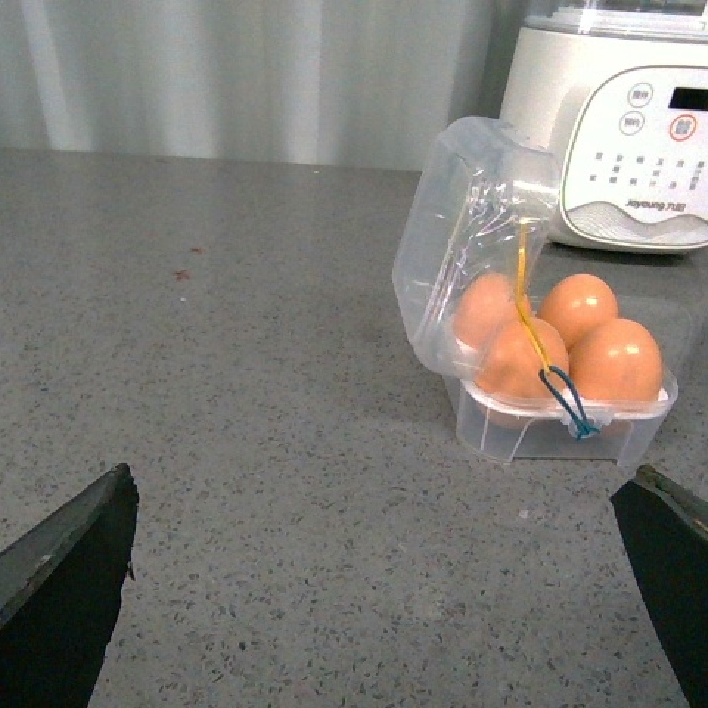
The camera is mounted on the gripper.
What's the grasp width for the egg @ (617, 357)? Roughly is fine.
about 4 centimeters
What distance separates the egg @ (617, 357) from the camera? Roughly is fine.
about 25 centimeters
